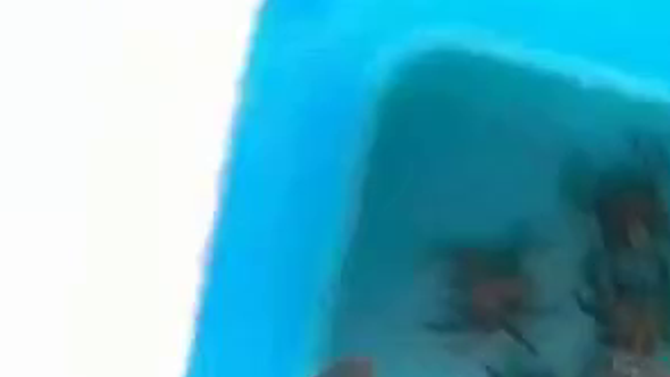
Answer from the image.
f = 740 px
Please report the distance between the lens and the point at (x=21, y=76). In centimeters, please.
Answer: The depth is 18.8cm.
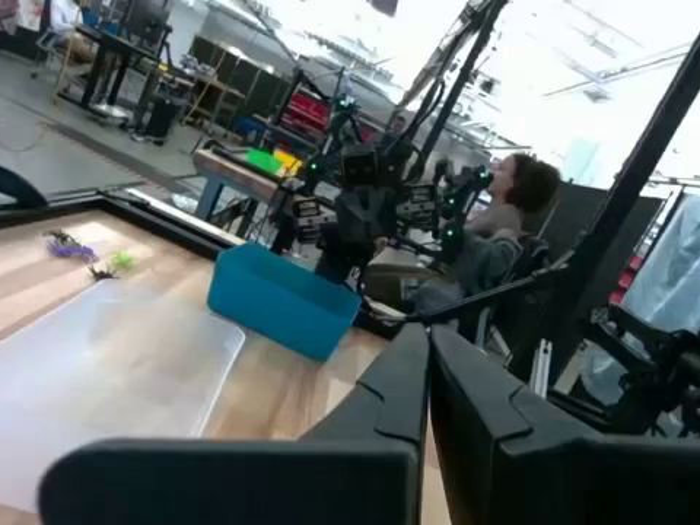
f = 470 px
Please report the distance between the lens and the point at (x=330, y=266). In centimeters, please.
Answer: The depth is 73.9cm.
